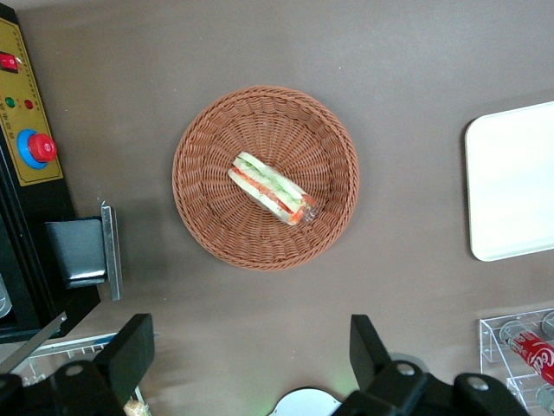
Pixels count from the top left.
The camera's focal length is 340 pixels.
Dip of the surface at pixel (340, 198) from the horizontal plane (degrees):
61°
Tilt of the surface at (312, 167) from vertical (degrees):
87°
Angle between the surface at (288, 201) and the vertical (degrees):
51°
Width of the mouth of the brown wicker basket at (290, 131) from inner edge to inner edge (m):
0.274 m
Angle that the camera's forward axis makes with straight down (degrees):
15°
